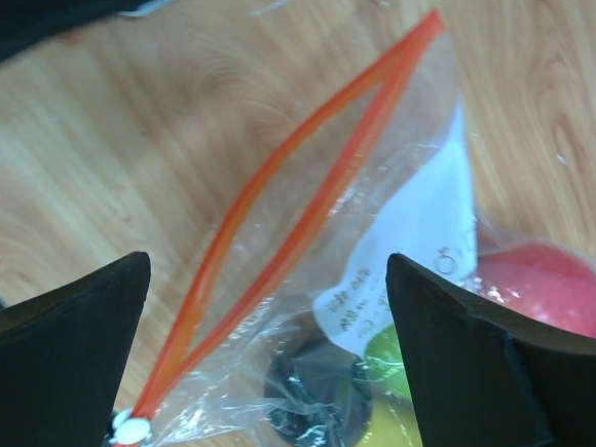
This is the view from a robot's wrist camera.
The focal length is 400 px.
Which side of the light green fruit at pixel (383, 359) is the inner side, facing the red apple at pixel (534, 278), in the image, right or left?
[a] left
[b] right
[b]
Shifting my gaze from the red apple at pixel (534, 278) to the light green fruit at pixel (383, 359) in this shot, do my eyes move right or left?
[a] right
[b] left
[b]
